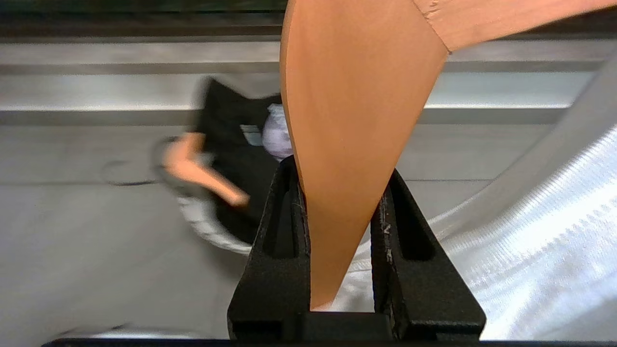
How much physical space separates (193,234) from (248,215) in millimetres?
403

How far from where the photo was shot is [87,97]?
1000 millimetres

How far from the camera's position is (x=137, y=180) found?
972 millimetres

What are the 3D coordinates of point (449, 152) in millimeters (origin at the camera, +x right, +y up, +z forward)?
(448, 69, 1011)

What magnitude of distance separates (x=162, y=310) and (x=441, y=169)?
878 millimetres

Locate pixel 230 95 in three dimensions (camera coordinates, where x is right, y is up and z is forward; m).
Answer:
(-0.181, 0.176, 0.699)

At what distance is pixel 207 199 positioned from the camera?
2.002ft

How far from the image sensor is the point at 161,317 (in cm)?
76.0

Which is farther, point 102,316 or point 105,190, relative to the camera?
point 105,190

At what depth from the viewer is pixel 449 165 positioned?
98.6cm

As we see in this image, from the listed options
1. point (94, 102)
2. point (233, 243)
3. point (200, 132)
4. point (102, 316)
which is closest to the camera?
point (233, 243)

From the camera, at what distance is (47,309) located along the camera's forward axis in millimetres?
777

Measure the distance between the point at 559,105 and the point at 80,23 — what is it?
4.854 ft

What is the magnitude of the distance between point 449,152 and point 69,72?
1.167 meters

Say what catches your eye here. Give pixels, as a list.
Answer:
- hanger (356, 111)

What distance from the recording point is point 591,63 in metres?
0.854

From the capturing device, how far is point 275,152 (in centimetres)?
64.0

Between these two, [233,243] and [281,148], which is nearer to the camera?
[233,243]
